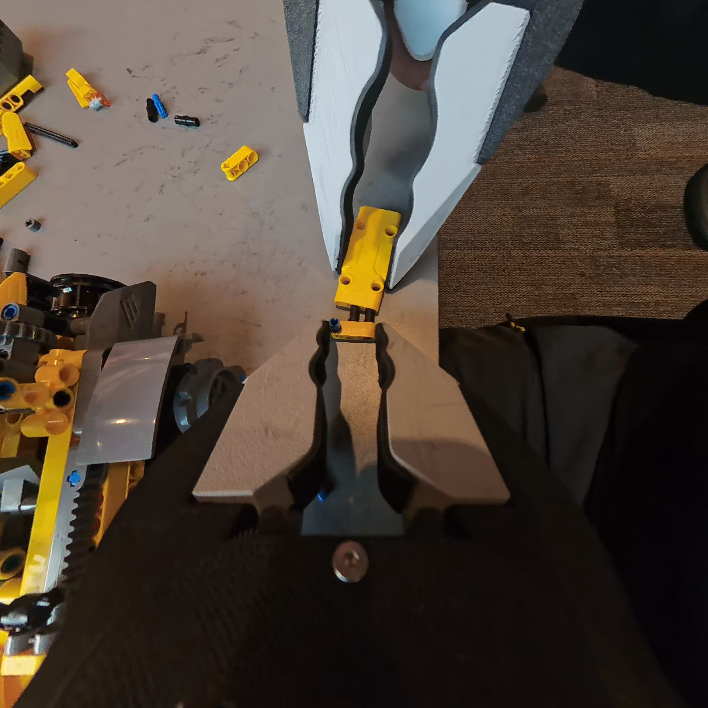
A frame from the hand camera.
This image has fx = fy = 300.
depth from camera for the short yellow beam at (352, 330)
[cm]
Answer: 14.8 cm
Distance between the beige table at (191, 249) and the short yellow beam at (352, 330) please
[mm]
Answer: 114 mm
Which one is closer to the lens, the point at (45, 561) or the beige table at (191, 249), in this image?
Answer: the point at (45, 561)
